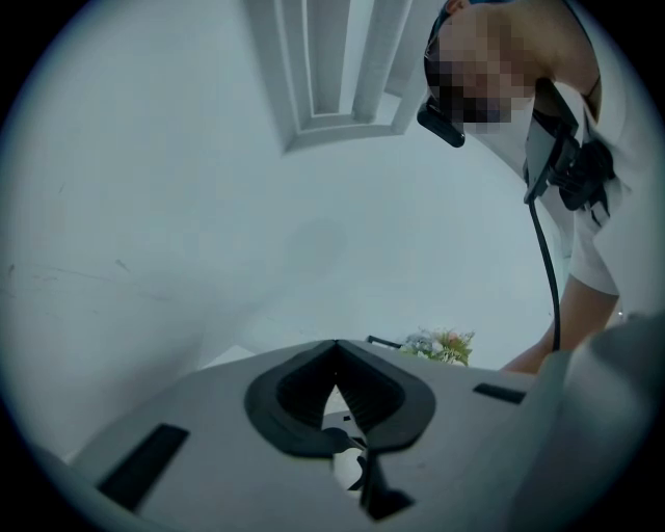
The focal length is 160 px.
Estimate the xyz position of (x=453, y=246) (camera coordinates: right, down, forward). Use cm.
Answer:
(54.8, -8.2, 61.7)

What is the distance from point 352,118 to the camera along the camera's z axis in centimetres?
72.0

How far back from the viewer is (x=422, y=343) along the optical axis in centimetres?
47.7

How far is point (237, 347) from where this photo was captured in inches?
20.53

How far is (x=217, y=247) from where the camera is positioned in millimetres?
493

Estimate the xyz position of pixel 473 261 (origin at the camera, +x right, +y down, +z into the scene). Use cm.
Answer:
(66.9, -1.6, 61.0)

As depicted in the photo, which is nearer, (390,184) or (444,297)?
(444,297)

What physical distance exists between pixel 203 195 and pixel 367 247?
0.581 m

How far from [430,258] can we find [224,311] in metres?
0.873

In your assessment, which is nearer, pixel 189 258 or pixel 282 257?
pixel 189 258

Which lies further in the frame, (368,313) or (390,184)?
(390,184)

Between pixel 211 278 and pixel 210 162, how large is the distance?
0.430 m

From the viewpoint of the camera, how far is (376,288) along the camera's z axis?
22.81 inches

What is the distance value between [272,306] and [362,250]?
40.0cm

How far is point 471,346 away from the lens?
0.461 m

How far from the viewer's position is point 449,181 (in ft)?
2.235

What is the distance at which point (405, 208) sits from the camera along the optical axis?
2.097 feet

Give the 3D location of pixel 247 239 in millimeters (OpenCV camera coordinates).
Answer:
(-342, -100, 570)

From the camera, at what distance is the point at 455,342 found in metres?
0.454

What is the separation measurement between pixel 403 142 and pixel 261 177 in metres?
0.784

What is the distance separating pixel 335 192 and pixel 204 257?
1.844 feet
